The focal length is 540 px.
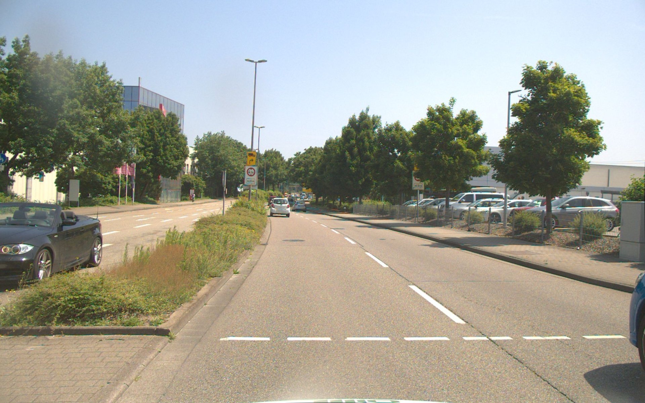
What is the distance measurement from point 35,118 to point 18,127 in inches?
103

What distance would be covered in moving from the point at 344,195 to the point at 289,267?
64.8 m

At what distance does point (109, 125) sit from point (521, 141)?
42.2 m

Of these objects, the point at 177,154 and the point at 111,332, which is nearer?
the point at 111,332

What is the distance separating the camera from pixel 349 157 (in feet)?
208

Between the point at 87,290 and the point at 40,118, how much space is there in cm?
3836

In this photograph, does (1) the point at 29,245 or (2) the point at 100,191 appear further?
(2) the point at 100,191

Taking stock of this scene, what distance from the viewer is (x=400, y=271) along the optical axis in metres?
12.1

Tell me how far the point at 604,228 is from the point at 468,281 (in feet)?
31.2

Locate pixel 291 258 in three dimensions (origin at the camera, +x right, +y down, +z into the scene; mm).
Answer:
(-954, 1499, 14275)

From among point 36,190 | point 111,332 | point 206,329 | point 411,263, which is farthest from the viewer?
point 36,190

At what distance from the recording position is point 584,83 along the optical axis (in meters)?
21.2

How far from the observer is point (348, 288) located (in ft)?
30.9

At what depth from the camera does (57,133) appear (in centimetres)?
3974

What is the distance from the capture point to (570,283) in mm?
10517

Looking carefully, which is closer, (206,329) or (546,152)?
(206,329)

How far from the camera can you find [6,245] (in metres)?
8.55

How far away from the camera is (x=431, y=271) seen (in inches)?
472

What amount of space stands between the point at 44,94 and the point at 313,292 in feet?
119

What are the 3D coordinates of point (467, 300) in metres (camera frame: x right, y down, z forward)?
(2.20, 1.53, 8.52)

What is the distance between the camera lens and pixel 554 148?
1949 cm

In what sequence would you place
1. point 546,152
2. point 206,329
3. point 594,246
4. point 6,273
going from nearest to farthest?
point 206,329 → point 6,273 → point 594,246 → point 546,152

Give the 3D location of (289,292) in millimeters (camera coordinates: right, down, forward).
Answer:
(-635, 1494, 9032)
